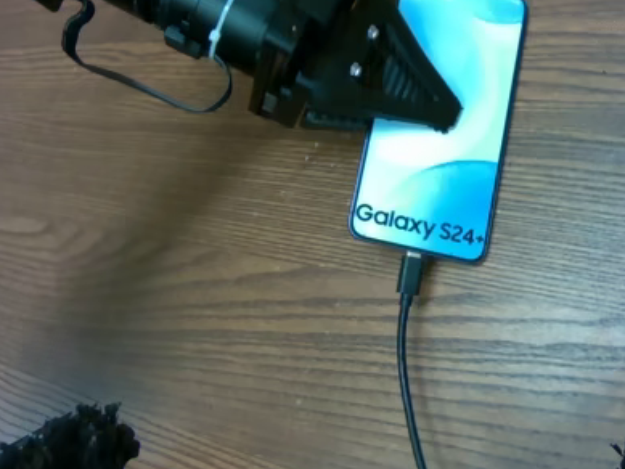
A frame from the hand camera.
Between the surface at (118, 90) and the surface at (503, 7), the one closer to the camera is the surface at (503, 7).
Relative to the camera, the surface at (489, 420) sits at a depth of 0.26 meters.
Measured from the camera, the surface at (12, 453) is 0.08 meters away.
Between the surface at (604, 121) and the surface at (93, 302), the more distant from the lens is the surface at (93, 302).
The surface at (453, 386) lies at roughly 0.27 meters from the camera.
